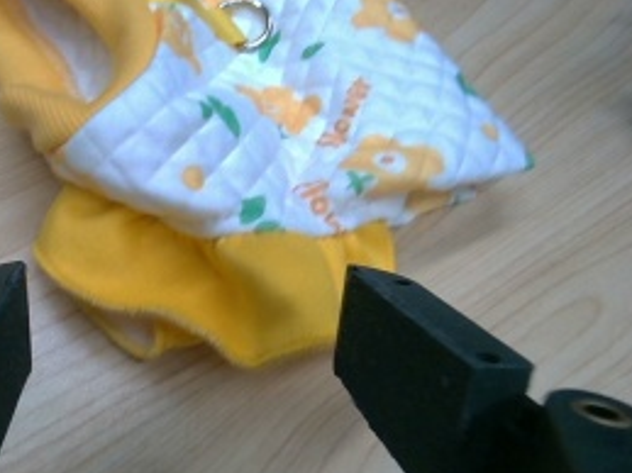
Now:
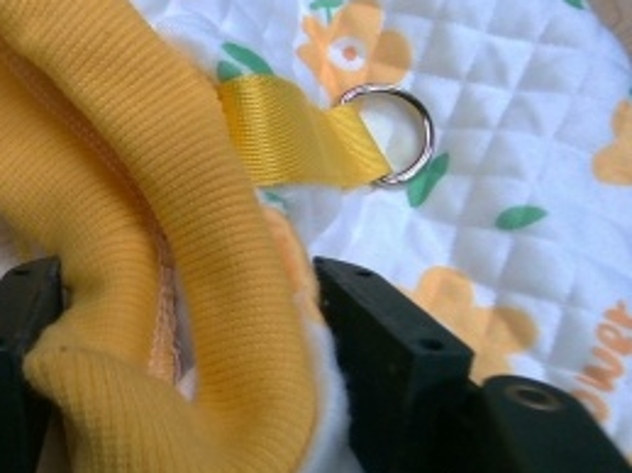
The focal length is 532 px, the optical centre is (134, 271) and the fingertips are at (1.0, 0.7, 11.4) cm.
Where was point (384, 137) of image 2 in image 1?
[245, 28]
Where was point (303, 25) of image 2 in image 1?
out of view
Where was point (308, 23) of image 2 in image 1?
out of view
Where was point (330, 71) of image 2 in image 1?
out of view
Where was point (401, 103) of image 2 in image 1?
[255, 11]
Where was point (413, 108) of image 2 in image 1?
[262, 12]
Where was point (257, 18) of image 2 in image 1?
out of view
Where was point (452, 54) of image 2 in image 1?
out of view
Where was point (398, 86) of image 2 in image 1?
out of view
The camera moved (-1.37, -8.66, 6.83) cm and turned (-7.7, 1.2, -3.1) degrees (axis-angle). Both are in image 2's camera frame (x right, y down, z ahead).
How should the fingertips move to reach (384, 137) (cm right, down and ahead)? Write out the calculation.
In image 1: (245, 28)
Lens distortion: small
With the camera's turn undone = (245, 28) rotated by (7.7, -1.2, 3.1) degrees = (257, -56)
Parallax in y = -56 − 137 = -193 px
Pixels from centre = -56 − 271 = -327 px
Depth = (focal length × move down − pixels from centre × move ahead) ÷ parallax = (532 × (-8.66) − (-327) × 6.83) ÷ (-193) = (-4607.12 − (-2233.41)) ÷ (-193) = -2373.71 ÷ (-193) = 12.3 cm
Right of the camera = (x − centre x) × depth ÷ focal length = (384 − 134) × 12.3 ÷ 532 = 5.8 cm
Down from the camera = (y − centre y) × depth ÷ focal length = (137 − 271) × 12.3 ÷ 532 = -3.1 cm
From the fingertips = (right, down, depth) − fingertips = (5.8, -3.1, 12.3) − (1.0, 0.7, 11.4) = (4.8, -3.8, 0.9) cm
Between the fingers? no
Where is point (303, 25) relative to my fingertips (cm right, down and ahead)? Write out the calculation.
In image 1: out of view, so can't triangulate
Depth ≈ 12.7 cm
Right of the camera = (x − centre x) × depth ÷ focal length = (303 − 134) × 12.7 ÷ 532 = 4.0 cm
Down from the camera = (y − centre y) × depth ÷ focal length = (25 − 271) × 12.7 ÷ 532 = -5.9 cm
From the fingertips = (right, down, depth) − fingertips = (4.0, -5.9, 12.7) − (1.0, 0.7, 11.4) = (3.0, -6.6, 1.3) cm
Between the fingers? no
